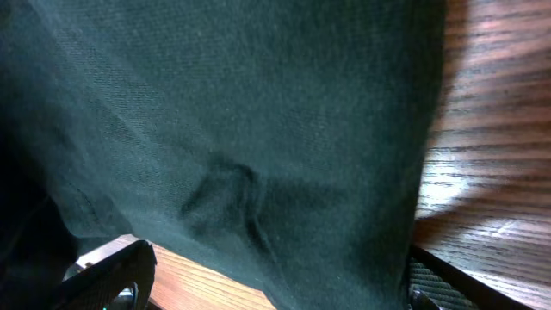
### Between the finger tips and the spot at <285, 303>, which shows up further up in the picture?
the finger tips

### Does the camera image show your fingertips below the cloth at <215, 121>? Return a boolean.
true

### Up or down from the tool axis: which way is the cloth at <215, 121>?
up

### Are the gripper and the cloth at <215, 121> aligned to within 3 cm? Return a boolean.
false

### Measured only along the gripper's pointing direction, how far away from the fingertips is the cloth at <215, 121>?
about 1.9 cm

